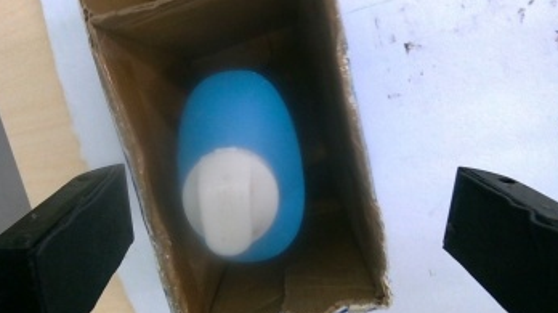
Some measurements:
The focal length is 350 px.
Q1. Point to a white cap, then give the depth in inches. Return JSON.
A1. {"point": [230, 199], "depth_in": 4}

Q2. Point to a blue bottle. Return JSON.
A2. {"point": [242, 154]}

